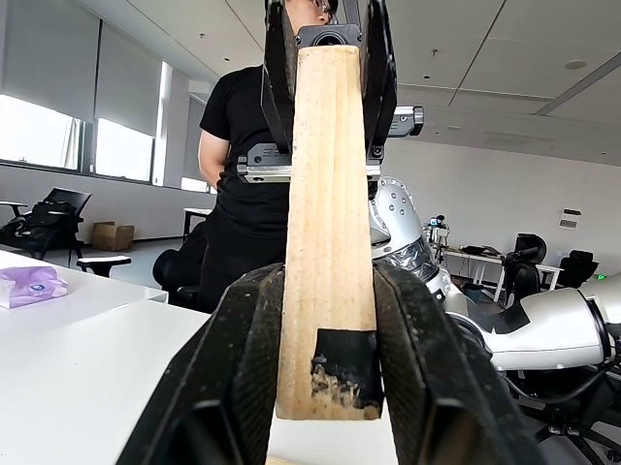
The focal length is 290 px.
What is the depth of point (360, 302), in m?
0.081
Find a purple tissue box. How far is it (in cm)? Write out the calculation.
Location: (29, 285)
Edges: (32, 266), (34, 302)
Apparent span = √((34 − 32)² + (302 − 266)²) = 36 px
Physical span ≈ 8.4 cm
Distance = focal length × physical span ÷ apparent span = 290 × 8.4 ÷ 36 = 67.7 cm
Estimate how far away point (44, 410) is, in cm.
37.3
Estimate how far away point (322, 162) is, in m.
0.106
